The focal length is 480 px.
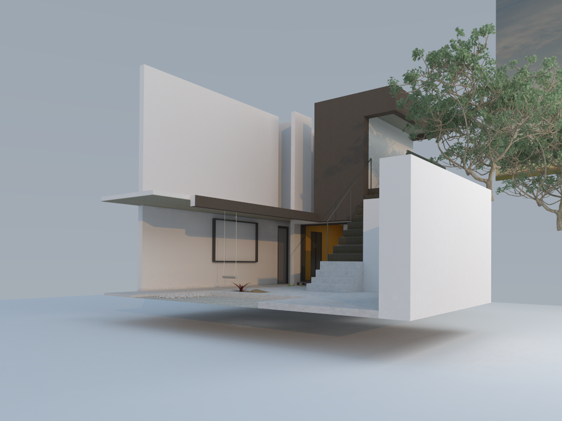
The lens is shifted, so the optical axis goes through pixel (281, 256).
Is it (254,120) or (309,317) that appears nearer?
(309,317)

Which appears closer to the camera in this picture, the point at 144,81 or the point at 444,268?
the point at 444,268

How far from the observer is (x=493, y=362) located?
7169 millimetres

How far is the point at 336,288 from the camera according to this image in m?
11.4

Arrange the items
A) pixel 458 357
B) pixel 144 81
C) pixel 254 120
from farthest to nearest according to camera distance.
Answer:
pixel 254 120
pixel 144 81
pixel 458 357

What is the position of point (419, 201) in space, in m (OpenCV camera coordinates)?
(2.01, -0.80, 7.07)

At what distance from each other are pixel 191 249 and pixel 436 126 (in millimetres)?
7195

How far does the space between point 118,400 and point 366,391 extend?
2707mm

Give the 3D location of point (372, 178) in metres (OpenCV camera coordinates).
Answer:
(2.76, -2.34, 14.65)

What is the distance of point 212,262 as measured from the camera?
14.3 m

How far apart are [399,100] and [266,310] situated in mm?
7001

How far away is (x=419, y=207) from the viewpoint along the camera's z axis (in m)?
7.08

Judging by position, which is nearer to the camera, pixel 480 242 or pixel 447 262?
pixel 447 262

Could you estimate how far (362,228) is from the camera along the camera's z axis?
13.1m

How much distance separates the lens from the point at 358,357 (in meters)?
7.42

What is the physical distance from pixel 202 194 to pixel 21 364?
803 centimetres

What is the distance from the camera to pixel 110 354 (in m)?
7.54

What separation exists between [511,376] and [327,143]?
10.2 meters

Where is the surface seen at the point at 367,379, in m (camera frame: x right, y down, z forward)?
(1.09, 1.54, 6.06)

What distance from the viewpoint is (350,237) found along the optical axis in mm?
13043

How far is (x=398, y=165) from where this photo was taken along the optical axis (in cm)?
696

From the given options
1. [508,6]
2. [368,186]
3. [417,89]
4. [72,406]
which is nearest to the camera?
[72,406]

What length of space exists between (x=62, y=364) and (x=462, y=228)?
6.90 meters
